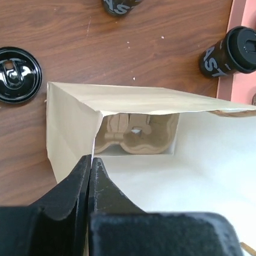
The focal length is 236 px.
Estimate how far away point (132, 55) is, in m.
0.463
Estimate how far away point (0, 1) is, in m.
0.392
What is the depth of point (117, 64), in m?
0.450
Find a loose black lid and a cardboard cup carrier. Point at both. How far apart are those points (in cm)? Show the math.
Loose black lid: pixel (12, 75), depth ≈ 37.6 cm
Cardboard cup carrier: pixel (136, 134), depth ≈ 40.5 cm
Gap in the image plane ≈ 22.4 cm
Depth gap = 40.5 - 37.6 = 2.9 cm
Distance = sqrt(gap in the image plane^2 + depth gap^2) = sqrt(22.4^2 + 2.9^2) = 22.6 cm
